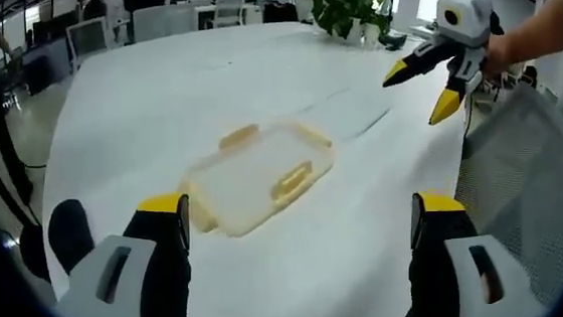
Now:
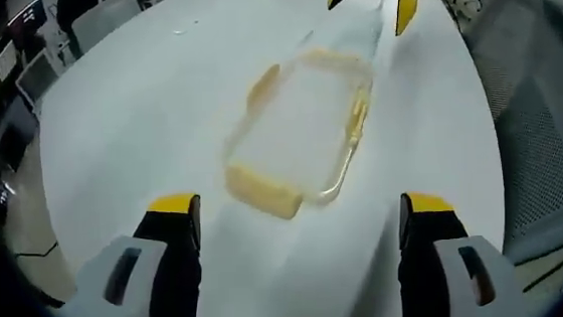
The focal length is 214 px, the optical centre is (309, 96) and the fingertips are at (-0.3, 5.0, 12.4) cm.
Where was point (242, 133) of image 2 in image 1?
[205, 166]
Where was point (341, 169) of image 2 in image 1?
[258, 220]
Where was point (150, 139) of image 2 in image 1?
[145, 141]
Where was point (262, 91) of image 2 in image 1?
[238, 140]
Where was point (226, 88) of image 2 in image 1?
[217, 127]
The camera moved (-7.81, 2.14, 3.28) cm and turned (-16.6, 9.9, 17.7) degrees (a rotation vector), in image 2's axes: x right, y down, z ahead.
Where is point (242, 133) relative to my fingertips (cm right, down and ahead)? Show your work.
In image 1: (205, 166)
Lens distortion: too large to triangulate
Depth ≈ 19.8 cm
Right of the camera ≈ -6.4 cm
Down from the camera ≈ 3.5 cm
Offset = (right, down, depth) − fingertips = (-6.4, 3.5, 19.8) − (-0.3, 5.0, 12.4) = (-6.1, -1.5, 7.4) cm
Would the fingertips close on that exact spot? no
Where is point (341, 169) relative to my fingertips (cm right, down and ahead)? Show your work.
In image 1: (258, 220)
Lens distortion: large, but it mostly cancels out here
With the camera's turn undone = (258, 220) rotated by (16.6, -9.9, -17.7) degrees = (255, 165)
Shift in x = 255 − 341 = -86 px
Pixels from centre = 255 − 309 = -54 px
Depth = (focal length × move right − pixels from centre × move ahead) / shift = (214 × (-7.81) − (-54) × 3.28) / (-86) = (-1671.34 − (-177.12)) / (-86) = -1494.22 / (-86) = 17.4 cm
Right of the camera ≈ 2.7 cm
Down from the camera ≈ 6.2 cm
Offset = (right, down, depth) − fingertips = (2.7, 6.2, 17.4) − (-0.3, 5.0, 12.4) = (3.0, 1.2, 5.0) cm
Would the fingertips close on that exact spot? no
